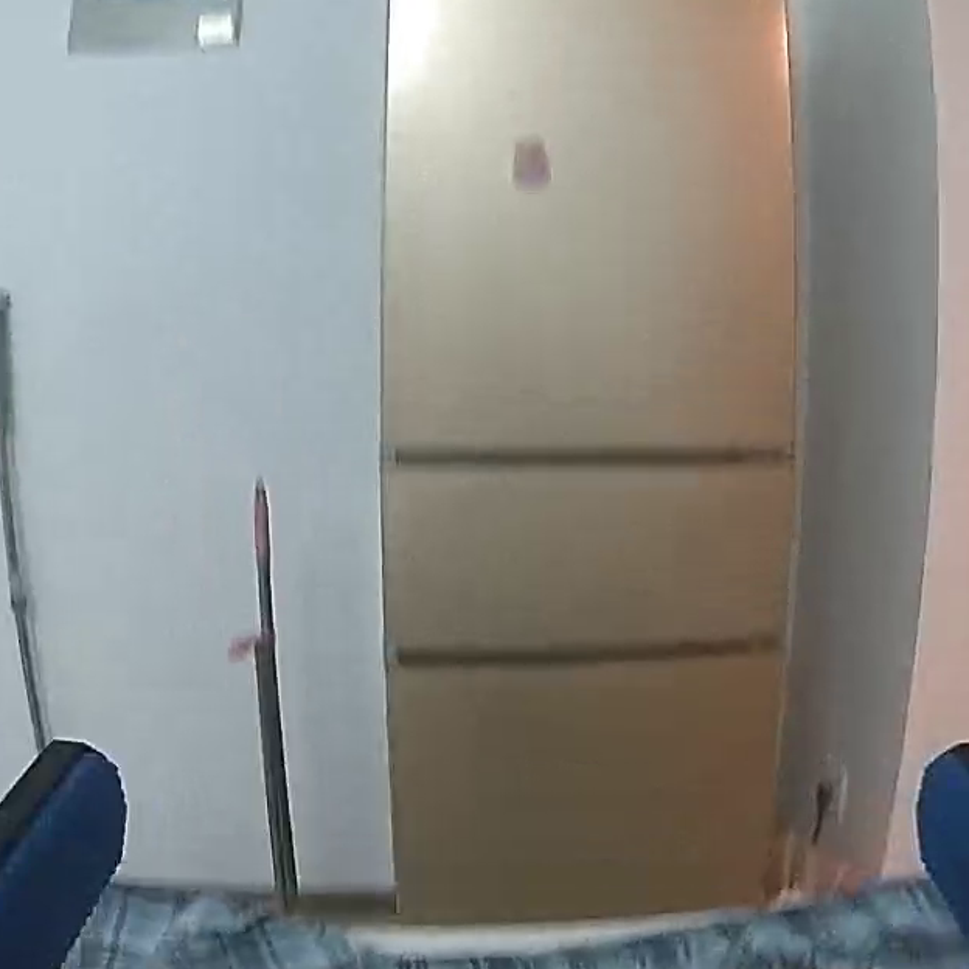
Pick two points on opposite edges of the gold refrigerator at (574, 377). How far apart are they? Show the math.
Physical span ≈ 51.5 cm
Endpoints: (384, 376), (794, 379)
Apparent span = √((794 - 384)² + (379 - 376)²) = 410 px
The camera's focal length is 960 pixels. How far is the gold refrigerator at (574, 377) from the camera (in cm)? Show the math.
Distance from the camera = focal length × physical span / apparent span = 960 × 51.5 / 410 = 120.6 cm
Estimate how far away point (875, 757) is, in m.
1.445
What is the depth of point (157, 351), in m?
1.571
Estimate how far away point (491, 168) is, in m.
1.111
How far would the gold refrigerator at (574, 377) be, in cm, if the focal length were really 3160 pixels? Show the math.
Distance from the camera = focal length × physical span / apparent span = 3160 × 51.5 / 410 = 396.9 cm
